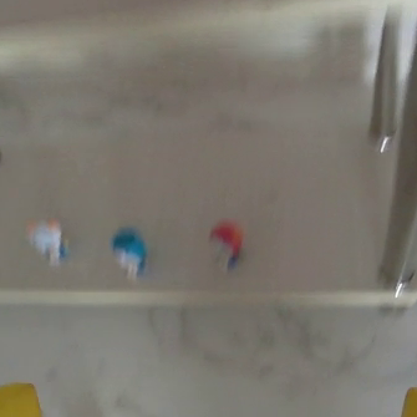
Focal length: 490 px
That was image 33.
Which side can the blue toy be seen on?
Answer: Left.
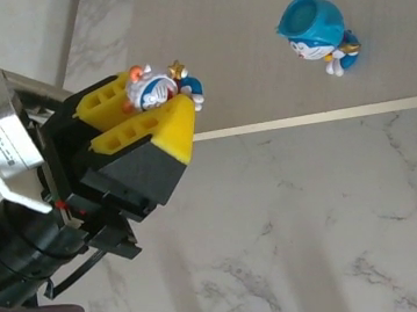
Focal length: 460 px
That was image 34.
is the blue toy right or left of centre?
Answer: Right.
